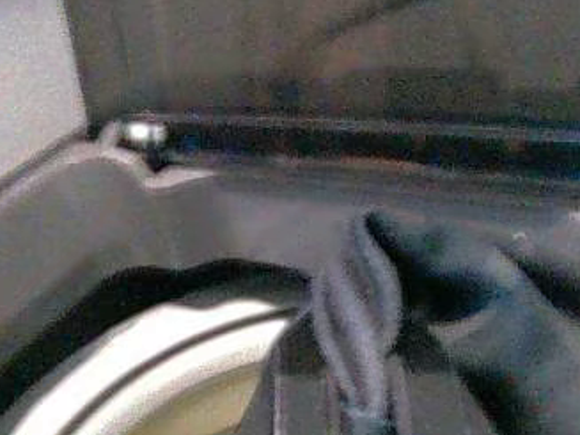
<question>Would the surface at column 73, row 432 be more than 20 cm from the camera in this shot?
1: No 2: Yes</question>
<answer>2</answer>
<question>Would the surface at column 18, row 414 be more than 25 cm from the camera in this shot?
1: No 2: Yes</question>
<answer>2</answer>
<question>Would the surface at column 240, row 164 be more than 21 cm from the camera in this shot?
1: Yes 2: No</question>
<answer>1</answer>
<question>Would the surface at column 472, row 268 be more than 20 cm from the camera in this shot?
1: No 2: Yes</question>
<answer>1</answer>
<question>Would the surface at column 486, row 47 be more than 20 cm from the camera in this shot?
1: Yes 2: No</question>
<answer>1</answer>
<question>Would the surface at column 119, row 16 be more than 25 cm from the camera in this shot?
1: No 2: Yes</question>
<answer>2</answer>
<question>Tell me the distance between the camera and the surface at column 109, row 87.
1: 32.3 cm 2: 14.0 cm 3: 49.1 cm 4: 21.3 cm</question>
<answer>3</answer>
